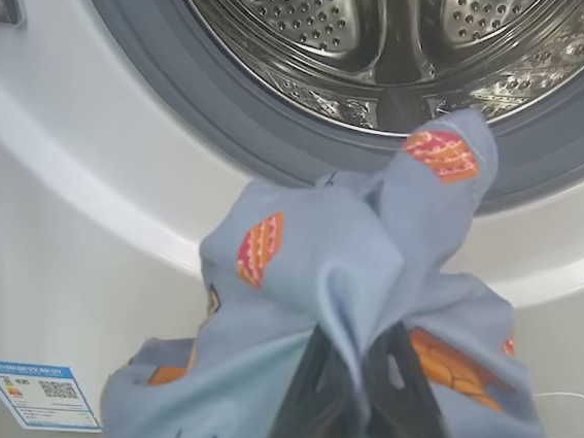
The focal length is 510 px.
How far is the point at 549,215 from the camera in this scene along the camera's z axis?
0.994ft

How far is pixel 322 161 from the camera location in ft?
0.97

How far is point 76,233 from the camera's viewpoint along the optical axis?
31.2 centimetres

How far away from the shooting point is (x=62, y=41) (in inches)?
9.72

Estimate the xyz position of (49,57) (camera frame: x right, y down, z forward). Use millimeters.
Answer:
(-109, -73, 252)

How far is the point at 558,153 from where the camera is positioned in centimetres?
27.0

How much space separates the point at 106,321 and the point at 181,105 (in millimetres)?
176

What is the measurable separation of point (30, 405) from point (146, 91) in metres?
0.32

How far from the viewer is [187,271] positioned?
0.33 meters

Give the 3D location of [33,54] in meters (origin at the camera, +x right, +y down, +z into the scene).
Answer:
(-0.115, -0.074, 0.251)

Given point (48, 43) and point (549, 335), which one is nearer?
point (48, 43)

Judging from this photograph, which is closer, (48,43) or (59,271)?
(48,43)

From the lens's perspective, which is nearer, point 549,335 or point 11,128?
point 11,128

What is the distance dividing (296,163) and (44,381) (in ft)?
0.94

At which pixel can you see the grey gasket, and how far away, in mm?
(199,100), 266 mm

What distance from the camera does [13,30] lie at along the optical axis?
0.800 feet

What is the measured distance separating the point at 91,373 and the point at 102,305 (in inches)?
3.48

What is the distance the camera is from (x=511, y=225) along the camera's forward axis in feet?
1.02
